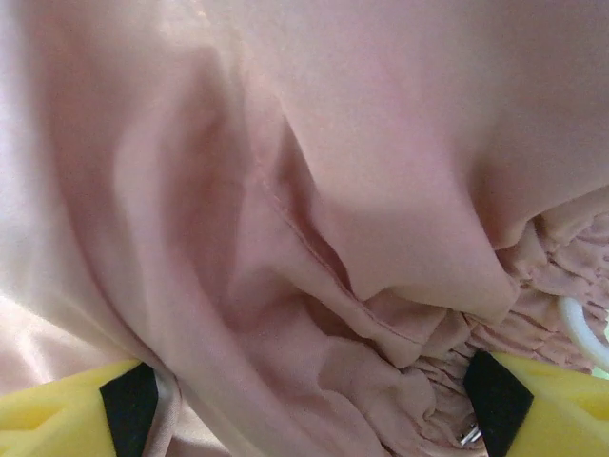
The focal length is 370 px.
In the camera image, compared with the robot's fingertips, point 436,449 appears lower.
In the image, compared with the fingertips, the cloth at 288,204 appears higher.
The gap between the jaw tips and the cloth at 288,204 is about 44 mm.
